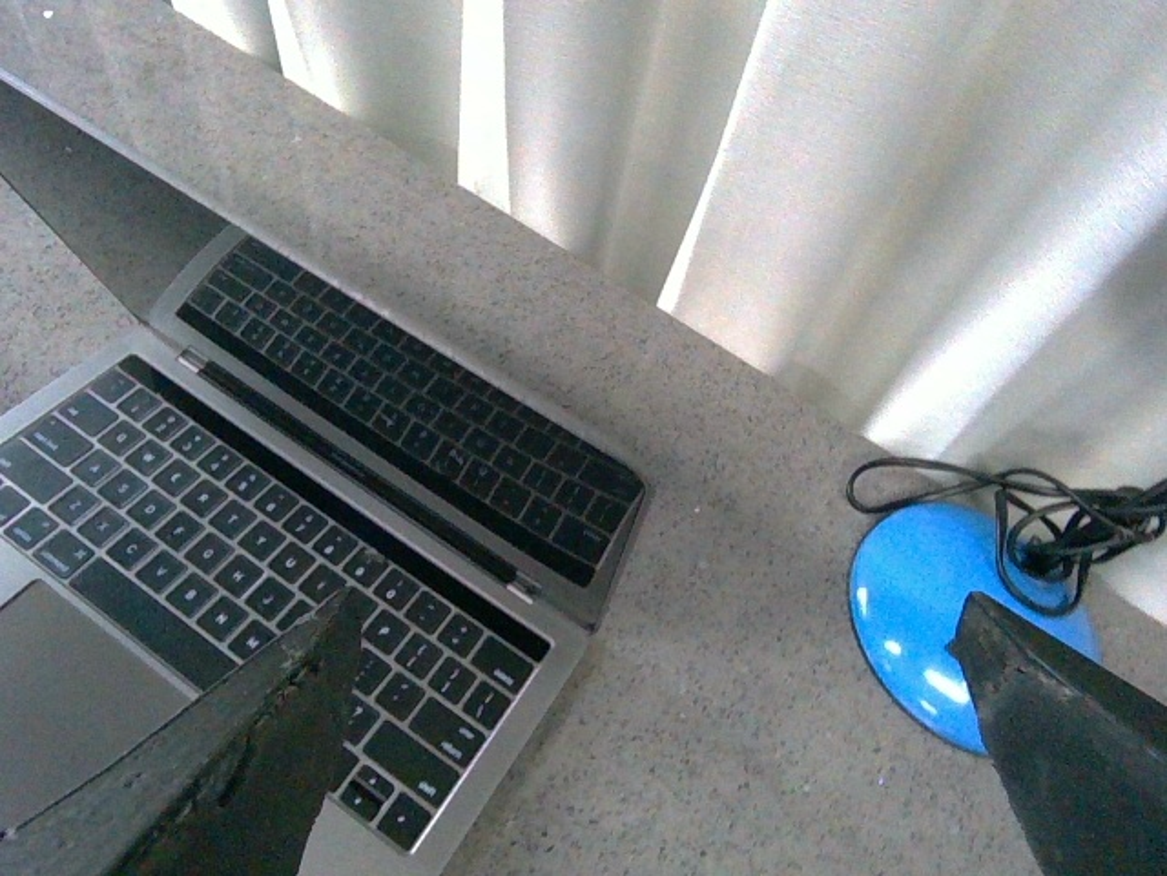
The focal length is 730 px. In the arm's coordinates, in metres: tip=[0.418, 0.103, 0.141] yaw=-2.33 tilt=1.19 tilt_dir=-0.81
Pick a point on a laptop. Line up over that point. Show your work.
Laptop: pixel (274, 448)
Where the gripper would land: (509, 872)
Offset right in the image ≈ -0.138 m
Offset up in the image ≈ 0.186 m
Image right, in the arm's axes = (cos(yaw), sin(yaw)) = (cos(-2.33), sin(-2.33)) = (-0.688, -0.725)
Image up, in the arm's axes = (-sin(yaw), cos(yaw)) = (0.725, -0.688)
Move = offset right · image right + offset up · image up = -0.138 · (-0.688, -0.725) + 0.186 · (0.725, -0.688) = (0.230, -0.028) m
New position = tip + move = (0.418, 0.103) + (0.230, -0.028) = (0.648, 0.075) m
Length of the move = √(0.230² + (-0.028)²) = 0.232 m
Lined up before the move (within 0.02 m)? 0.232 ≥ 0.02, so no
